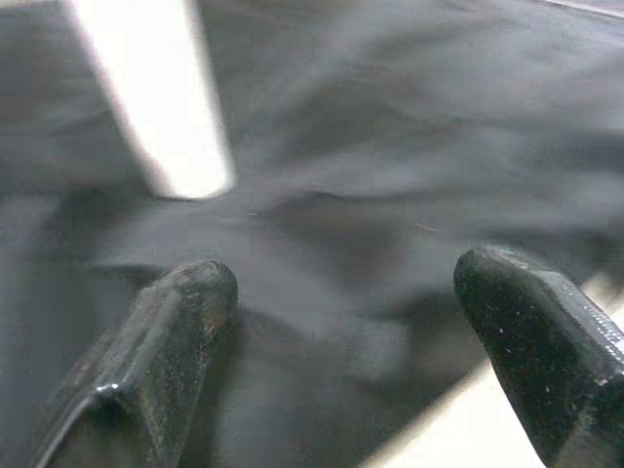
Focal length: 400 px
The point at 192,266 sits 3.6 inches from the camera.
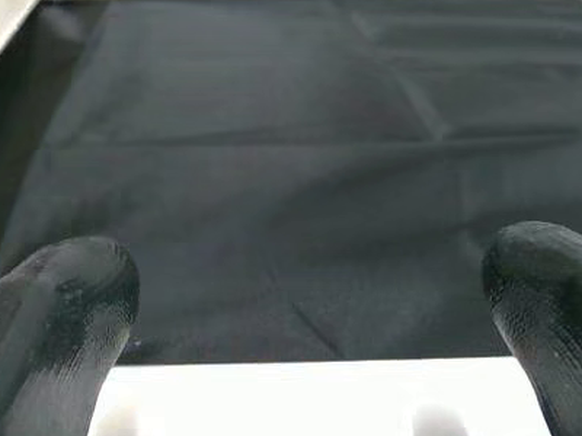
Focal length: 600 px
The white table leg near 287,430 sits 5.6 inches from the camera.
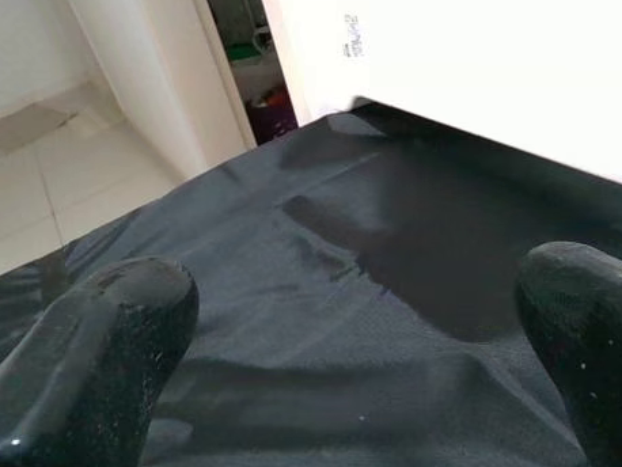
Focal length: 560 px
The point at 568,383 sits 3.4 inches from the camera.
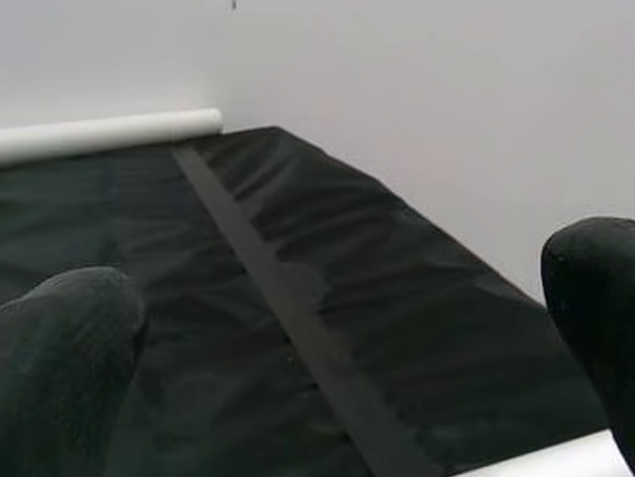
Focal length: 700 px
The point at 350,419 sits 9.7 inches from the camera.
